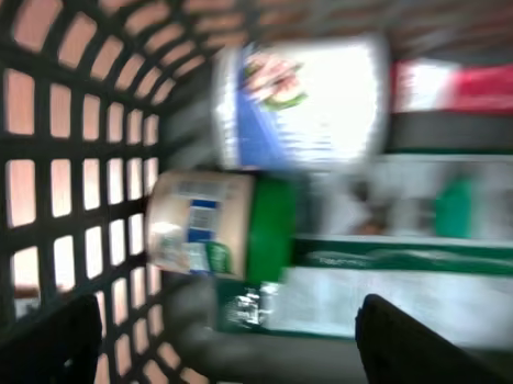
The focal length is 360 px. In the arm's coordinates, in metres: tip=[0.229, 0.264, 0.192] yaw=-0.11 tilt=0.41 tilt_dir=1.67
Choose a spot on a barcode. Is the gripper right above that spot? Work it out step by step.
Barcode: pixel (192, 190)
Spot straight below the gripper: (242, 237)
Gap right in the picture ≈ -0.029 m
Gap up in the picture ≈ 0.025 m
Picture right, in the arm's axes = (cos(yaw), sin(yaw)) = (cos(-0.11), sin(-0.11)) = (0.994, -0.110)
Picture up, in the arm's axes = (-sin(yaw), cos(yaw)) = (0.110, 0.994)
Move = gap right × picture right + gap up × picture up = -0.029 × (0.994, -0.110) + 0.025 × (0.110, 0.994) = (-0.026, 0.028) m
Goal = tip + move = (0.229, 0.264) + (-0.026, 0.028) = (0.203, 0.292) m
Distance to move = √((-0.026)² + 0.028²) = 0.038 m
Lined up (within 0.02 m)? 0.038 ≥ 0.02, so no
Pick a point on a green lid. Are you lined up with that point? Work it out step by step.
Green lid: pixel (272, 217)
Spot straight below the gripper: (242, 237)
Gap right in the picture ≈ 0.017 m
Gap up in the picture ≈ 0.011 m
Picture right, in the arm's axes = (cos(yaw), sin(yaw)) = (cos(-0.11), sin(-0.11)) = (0.994, -0.110)
Picture up, in the arm's axes = (-sin(yaw), cos(yaw)) = (0.110, 0.994)
Move = gap right × picture right + gap up × picture up = 0.017 × (0.994, -0.110) + 0.011 × (0.110, 0.994) = (0.018, 0.009) m
Goal = tip + move = (0.229, 0.264) + (0.018, 0.009) = (0.247, 0.273) m
Distance to move = √(0.018² + 0.009²) = 0.02012 m
Lined up (within 0.02 m)? 0.02012 ≥ 0.02, so no
